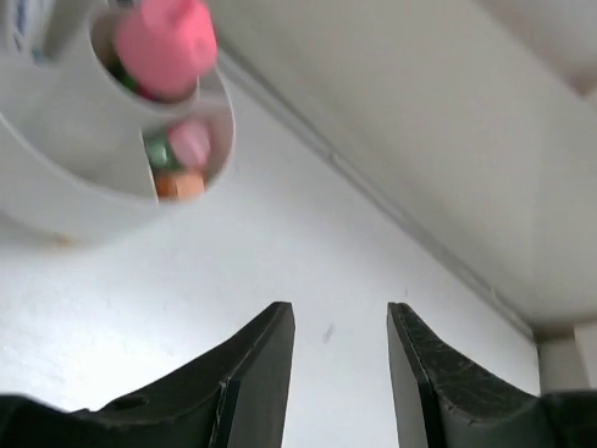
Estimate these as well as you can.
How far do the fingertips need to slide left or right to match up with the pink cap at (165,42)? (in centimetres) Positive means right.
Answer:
-8.5
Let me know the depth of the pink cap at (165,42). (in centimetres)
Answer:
22.6
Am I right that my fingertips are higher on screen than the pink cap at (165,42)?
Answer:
no
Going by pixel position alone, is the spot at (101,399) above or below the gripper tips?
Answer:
below
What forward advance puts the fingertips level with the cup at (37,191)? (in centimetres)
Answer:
9.7
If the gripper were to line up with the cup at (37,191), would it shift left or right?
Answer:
left
